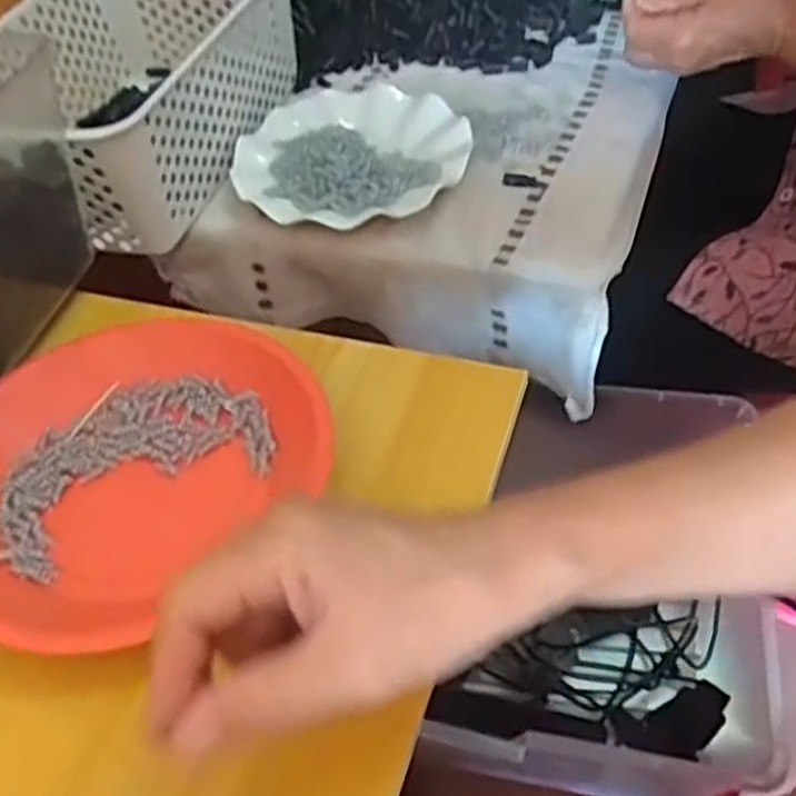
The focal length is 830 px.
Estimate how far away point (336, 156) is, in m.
0.649
